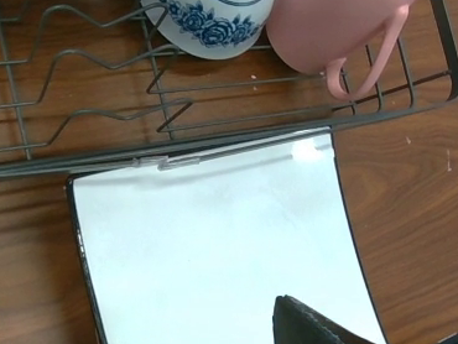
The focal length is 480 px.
Prompt: If the mug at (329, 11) switched sides relative to the gripper, would it end up on the camera's left?
Response: Yes

Prompt: Which way, right or left, would I slide the gripper in a photo edit to move it away from the mug?
Response: Left

